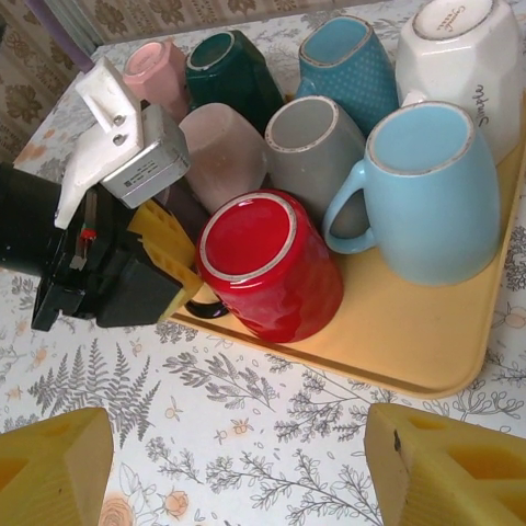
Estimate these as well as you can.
Coming at the handle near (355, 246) from the side nearest the gripper: is that from the right or left in the image? left
From the camera's spot, on which side of the handle should I tell someone to look for the red mug near (263, 256), left or right? left
If you crop this photo from the bottom edge upward, is the white mug near (460, 46) the last of the two to be cut away, compared with the handle? yes
Which way in the image should the red mug near (263, 256) be dragged so it ends up nearer the white mug near (460, 46), left or right? right
